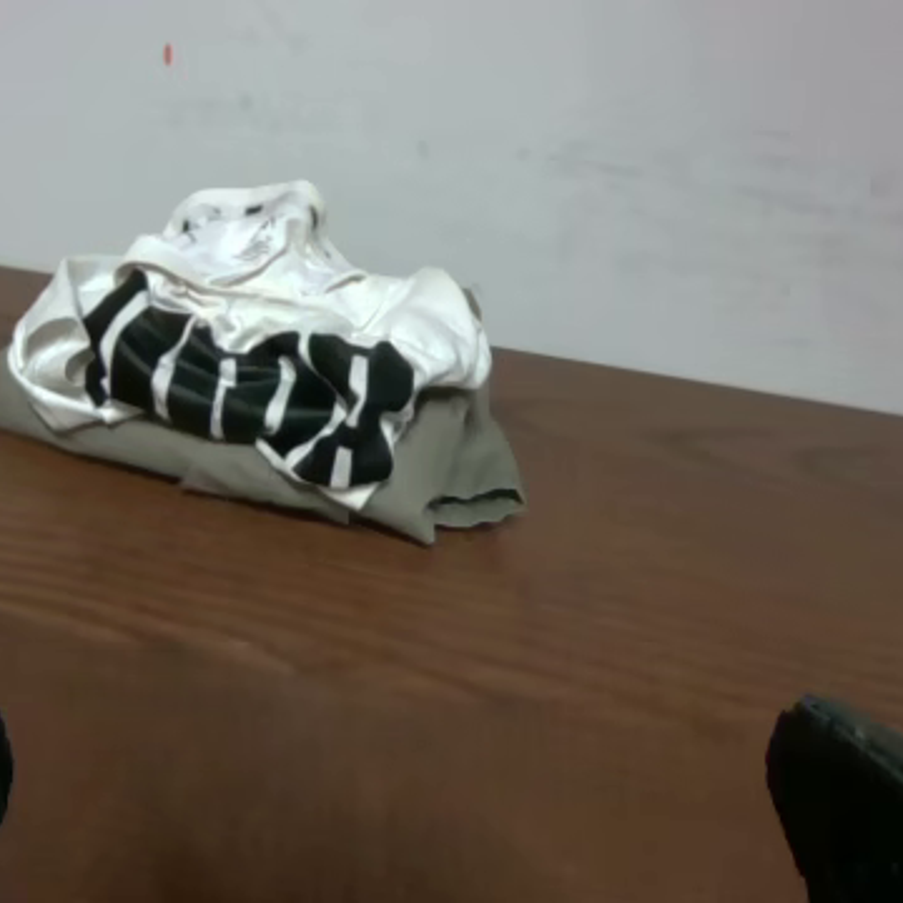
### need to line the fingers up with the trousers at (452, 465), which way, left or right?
Right.

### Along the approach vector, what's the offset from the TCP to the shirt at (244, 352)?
29.1 centimeters.

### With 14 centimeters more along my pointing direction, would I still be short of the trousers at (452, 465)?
Yes.

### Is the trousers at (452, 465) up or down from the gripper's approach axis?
Down.

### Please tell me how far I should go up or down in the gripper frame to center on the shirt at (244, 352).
Down: 5.3 centimeters.

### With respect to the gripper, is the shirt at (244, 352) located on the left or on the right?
Left.

